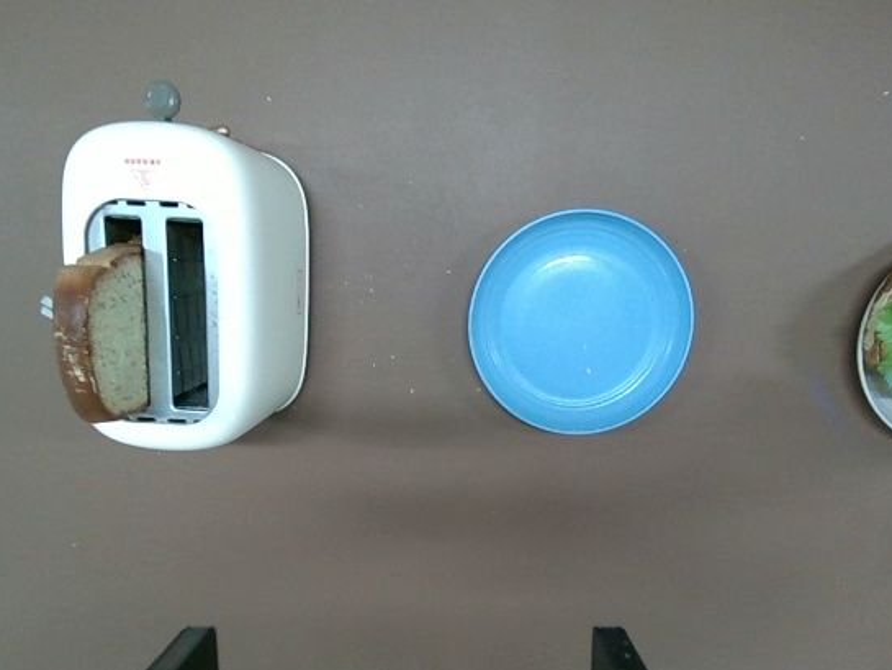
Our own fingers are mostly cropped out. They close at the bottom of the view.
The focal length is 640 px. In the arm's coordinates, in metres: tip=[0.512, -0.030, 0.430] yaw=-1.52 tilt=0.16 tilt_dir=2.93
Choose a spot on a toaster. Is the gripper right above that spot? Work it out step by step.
Toaster: pixel (238, 279)
Where the gripper would land: (454, 353)
Gap right in the picture ≈ -0.139 m
Gap up in the picture ≈ 0.080 m
Picture right, in the arm's axes = (cos(yaw), sin(yaw)) = (cos(-1.52), sin(-1.52)) = (0.051, -0.999)
Picture up, in the arm's axes = (-sin(yaw), cos(yaw)) = (0.999, 0.051)
Move = gap right · picture right + gap up · picture up = -0.139 · (0.051, -0.999) + 0.080 · (0.999, 0.051) = (0.073, 0.143) m
Target = tip + move = (0.512, -0.030) + (0.073, 0.143) = (0.585, 0.113) m
Distance to move = √(0.073² + 0.143²) = 0.161 m
Lined up (within 0.02 m)? 0.161 ≥ 0.02, so no
